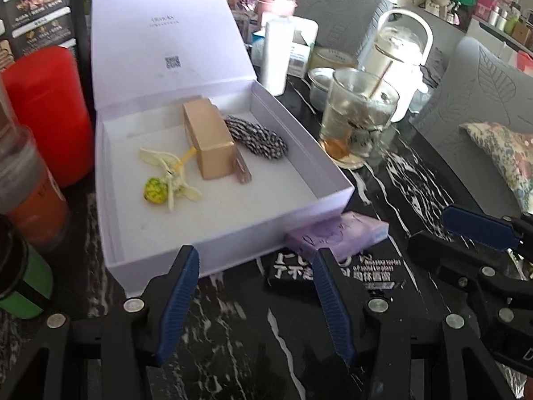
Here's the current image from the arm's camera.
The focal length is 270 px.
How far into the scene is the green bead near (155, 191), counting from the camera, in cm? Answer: 26.0 cm.
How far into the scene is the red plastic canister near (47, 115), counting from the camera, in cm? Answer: 20.9 cm.
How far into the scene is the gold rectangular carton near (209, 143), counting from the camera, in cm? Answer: 28.0 cm.
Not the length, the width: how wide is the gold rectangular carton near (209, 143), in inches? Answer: 1.7 in.
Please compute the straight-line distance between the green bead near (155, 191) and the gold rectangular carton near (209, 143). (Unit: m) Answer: 0.075 m.
